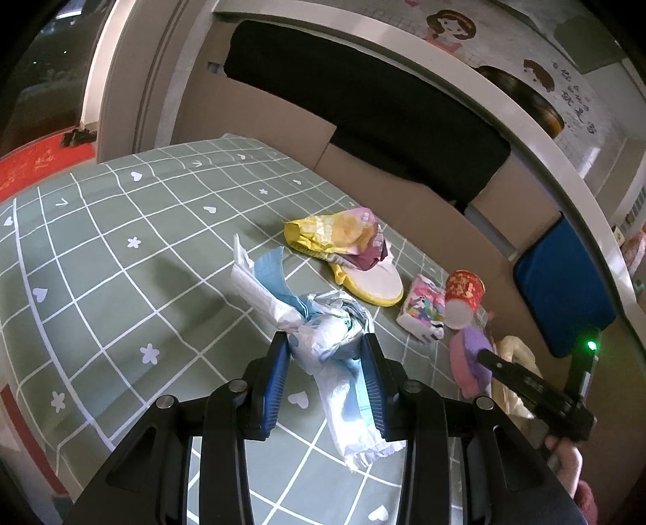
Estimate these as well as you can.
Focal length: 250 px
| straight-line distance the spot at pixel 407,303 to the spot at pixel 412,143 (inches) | 11.0 |
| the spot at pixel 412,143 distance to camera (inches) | 14.3 |
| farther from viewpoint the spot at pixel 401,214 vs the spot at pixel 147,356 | spot at pixel 401,214 |
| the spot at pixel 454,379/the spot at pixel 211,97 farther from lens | spot at pixel 211,97 |
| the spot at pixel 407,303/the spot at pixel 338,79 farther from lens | spot at pixel 338,79 |
